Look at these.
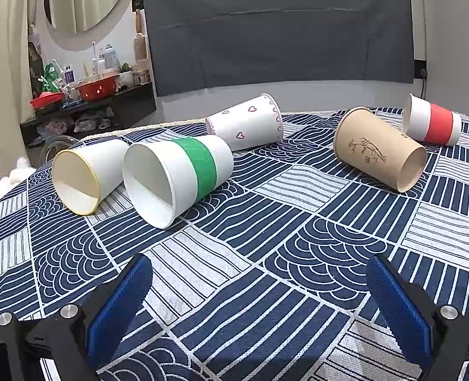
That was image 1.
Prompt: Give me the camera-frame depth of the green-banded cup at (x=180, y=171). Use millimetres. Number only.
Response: 202

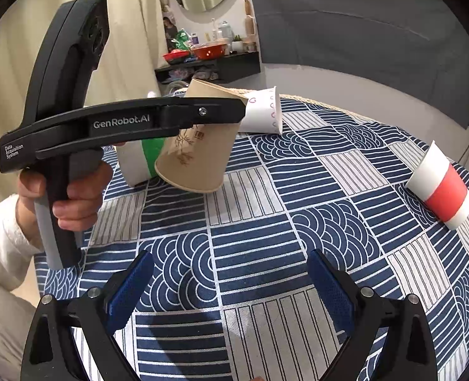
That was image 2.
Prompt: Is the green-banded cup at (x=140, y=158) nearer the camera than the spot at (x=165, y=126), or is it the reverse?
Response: spot at (x=165, y=126)

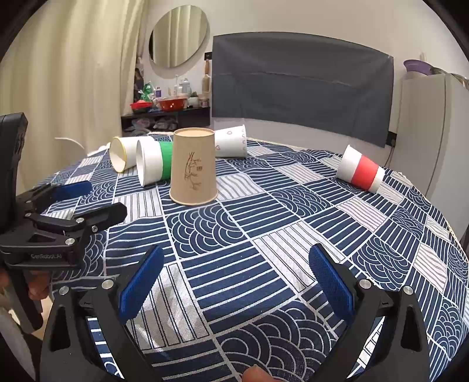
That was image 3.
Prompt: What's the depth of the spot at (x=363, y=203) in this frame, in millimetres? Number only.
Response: 241

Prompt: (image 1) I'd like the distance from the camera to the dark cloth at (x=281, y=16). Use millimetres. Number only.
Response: 864

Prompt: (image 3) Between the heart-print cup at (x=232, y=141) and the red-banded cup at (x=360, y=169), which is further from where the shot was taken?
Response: heart-print cup

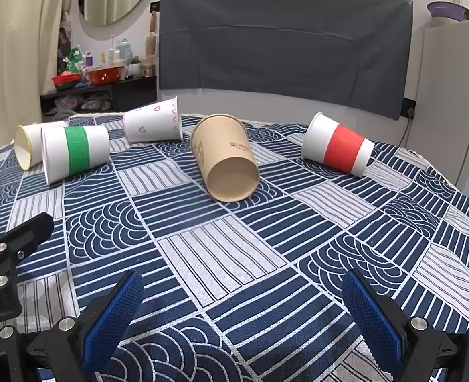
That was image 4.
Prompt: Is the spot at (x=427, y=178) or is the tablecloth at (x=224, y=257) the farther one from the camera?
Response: spot at (x=427, y=178)

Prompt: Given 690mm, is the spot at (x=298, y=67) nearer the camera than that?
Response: No

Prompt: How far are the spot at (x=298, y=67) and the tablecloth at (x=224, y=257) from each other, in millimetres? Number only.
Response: 969

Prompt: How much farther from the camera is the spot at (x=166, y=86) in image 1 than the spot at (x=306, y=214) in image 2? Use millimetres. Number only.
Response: 904

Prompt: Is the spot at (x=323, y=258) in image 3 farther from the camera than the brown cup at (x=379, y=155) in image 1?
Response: No

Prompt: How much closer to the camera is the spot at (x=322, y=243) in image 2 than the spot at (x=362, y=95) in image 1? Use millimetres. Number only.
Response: 825

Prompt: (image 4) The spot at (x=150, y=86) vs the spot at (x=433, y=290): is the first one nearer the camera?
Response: No

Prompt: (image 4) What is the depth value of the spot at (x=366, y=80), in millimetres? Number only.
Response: 857

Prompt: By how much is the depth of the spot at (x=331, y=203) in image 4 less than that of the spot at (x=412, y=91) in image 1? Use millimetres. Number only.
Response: 673

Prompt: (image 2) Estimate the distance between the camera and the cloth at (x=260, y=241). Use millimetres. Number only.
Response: 158

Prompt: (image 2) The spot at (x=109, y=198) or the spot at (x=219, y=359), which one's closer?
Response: spot at (x=219, y=359)

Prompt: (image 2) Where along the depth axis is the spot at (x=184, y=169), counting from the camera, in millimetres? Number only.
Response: 151

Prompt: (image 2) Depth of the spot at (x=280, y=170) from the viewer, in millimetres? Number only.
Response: 217

